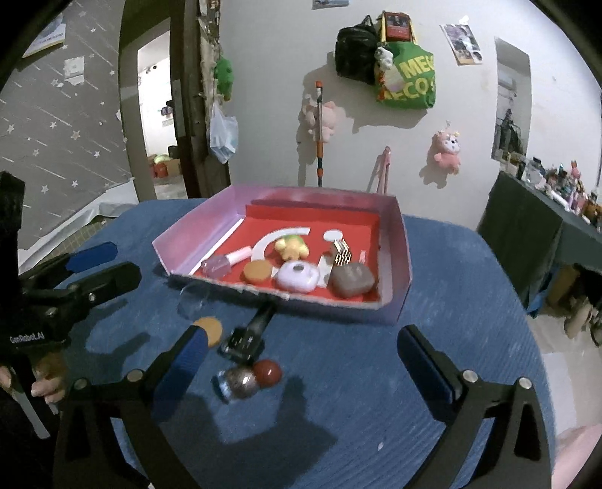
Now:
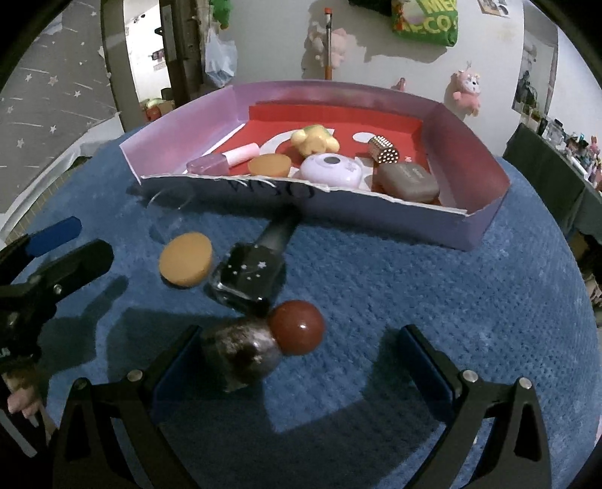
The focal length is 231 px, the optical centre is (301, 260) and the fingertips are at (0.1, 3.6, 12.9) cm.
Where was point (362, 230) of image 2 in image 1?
[314, 316]
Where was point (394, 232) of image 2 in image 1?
[335, 317]
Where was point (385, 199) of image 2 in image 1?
[321, 304]
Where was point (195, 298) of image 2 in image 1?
[212, 355]
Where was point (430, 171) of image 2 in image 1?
[376, 263]
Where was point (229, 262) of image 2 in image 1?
[232, 337]
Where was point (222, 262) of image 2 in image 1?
[228, 337]
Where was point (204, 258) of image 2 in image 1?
[218, 334]
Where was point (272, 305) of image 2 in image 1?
[255, 360]
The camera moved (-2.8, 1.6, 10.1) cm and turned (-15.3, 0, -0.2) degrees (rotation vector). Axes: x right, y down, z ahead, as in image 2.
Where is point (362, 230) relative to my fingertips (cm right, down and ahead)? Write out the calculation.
Same point in image 1: (314, 316)
Lens distortion: small
Corrected for the turn = (314, 316) rotated by (15.3, 0, 0.2) degrees = (314, 253)
Parallax in x = 314 − 362 = -48 px
Pixels from centre = 314 − 301 = 13 px
Depth = (focal length × move right − pixels from centre × move ahead) / parallax = (231 × (-2.8) − 13 × 10.1) / (-48) = (-646.8 − 131.3) / (-48) = -778.1 / (-48) = 16.2 cm
Right of the camera ≈ 4.4 cm
Down from the camera ≈ -2.2 cm
Offset = (right, down, depth) − fingertips = (4.4, -2.2, 16.2) − (0.1, 3.6, 12.9) = (4.3, -5.8, 3.3) cm
Between the fingers? no
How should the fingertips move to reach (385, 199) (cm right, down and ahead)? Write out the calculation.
Same point in image 1: (321, 304)
Lens distortion: too large to triangulate
Depth ≈ 12.4 cm
Right of the camera ≈ 4.8 cm
Down from the camera ≈ -3.5 cm
Offset = (right, down, depth) − fingertips = (4.8, -3.5, 12.4) − (0.1, 3.6, 12.9) = (4.7, -7.1, -0.5) cm
Between the fingers? no
